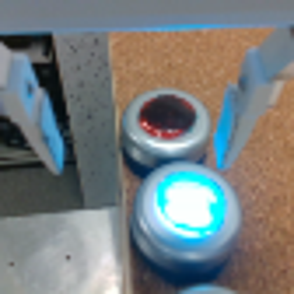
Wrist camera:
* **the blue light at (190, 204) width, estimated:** 3.8 cm
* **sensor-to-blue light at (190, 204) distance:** 21.8 cm
